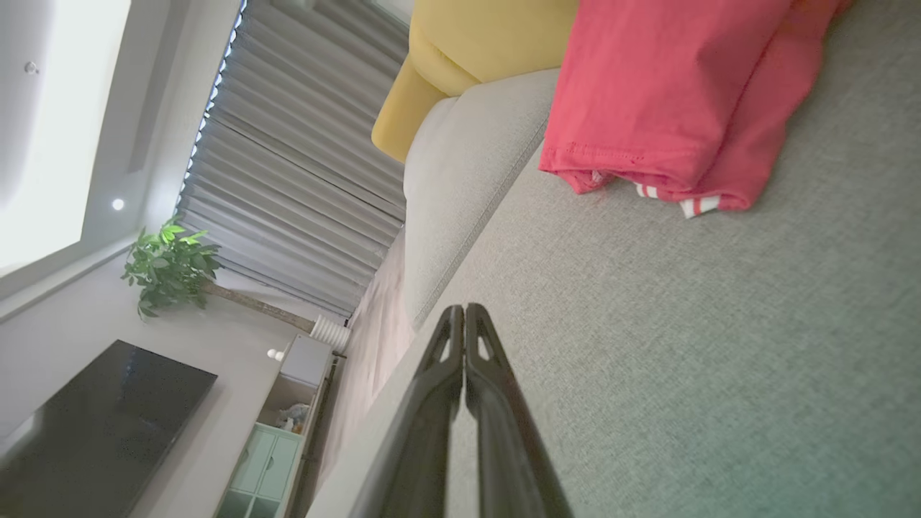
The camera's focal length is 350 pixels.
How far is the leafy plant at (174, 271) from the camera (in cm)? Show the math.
Actual span ~ 65.3 cm
Edge pixels: (156, 232), (189, 304)
Span in the image = sqrt((189 - 156)**2 + (304 - 232)**2) = 79 px
Distance = focal length * actual span / span in the image = 350 * 65.3 / 79 = 289.3 cm
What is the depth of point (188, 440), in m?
2.177
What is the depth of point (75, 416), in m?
1.884
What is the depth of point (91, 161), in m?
2.400
